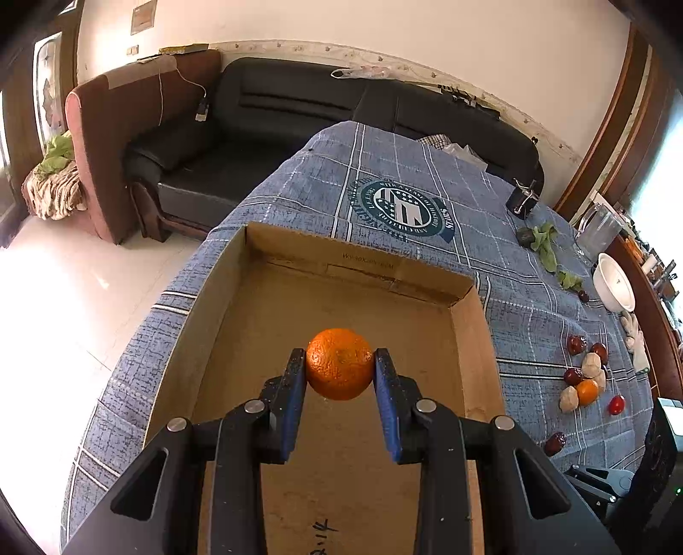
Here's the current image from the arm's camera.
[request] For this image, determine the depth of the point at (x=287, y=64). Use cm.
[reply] Estimated at 96.6 cm.
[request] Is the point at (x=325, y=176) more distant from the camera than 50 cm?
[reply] no
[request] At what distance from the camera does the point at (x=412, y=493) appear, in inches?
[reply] It's about 5.0 in away.
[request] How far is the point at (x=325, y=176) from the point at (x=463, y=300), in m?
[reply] Roughly 0.237 m in a straight line.
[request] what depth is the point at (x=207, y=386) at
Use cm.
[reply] Somewhere near 14.6 cm.
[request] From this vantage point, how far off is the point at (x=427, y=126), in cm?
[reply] Around 101.7 cm.
